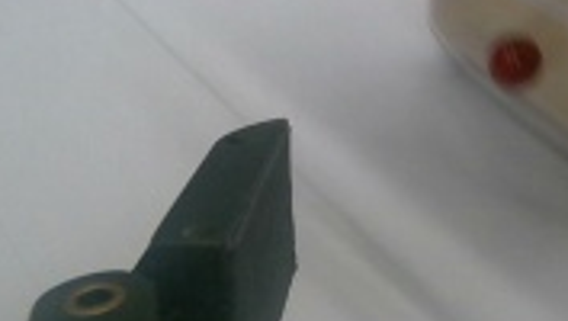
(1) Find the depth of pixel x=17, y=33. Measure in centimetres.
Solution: 33.2 centimetres
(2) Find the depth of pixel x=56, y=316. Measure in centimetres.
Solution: 6.9 centimetres
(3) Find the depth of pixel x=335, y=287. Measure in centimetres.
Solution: 22.8 centimetres
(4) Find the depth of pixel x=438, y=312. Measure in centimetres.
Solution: 21.7 centimetres
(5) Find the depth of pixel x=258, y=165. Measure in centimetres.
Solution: 9.0 centimetres
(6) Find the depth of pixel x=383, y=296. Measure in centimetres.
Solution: 22.3 centimetres
